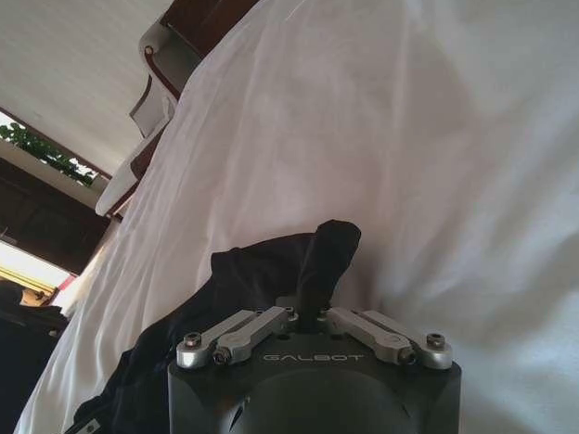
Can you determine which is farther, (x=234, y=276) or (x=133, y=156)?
(x=133, y=156)

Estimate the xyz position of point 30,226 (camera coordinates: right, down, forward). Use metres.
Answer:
(-3.032, 0.115, 4.151)

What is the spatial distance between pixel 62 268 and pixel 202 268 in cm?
466.0

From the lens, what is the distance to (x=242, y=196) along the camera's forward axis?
0.383 meters

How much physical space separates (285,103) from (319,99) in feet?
0.258

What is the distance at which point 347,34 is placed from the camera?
0.414 metres

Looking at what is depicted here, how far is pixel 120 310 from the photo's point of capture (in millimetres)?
465

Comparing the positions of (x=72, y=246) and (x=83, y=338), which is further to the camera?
(x=72, y=246)

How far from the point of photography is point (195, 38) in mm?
2667

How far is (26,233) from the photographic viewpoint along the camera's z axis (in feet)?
13.415

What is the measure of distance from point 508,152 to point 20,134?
536.0cm

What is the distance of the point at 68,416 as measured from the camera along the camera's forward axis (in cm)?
40.7

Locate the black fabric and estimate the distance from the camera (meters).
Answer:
(325, 249), 0.206 meters

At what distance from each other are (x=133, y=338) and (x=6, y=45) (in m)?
4.057

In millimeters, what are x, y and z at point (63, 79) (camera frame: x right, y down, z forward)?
(-2157, -1316, 3406)

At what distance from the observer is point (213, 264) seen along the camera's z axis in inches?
12.31

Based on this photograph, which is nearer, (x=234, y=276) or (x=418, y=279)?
(x=418, y=279)

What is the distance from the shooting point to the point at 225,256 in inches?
11.98
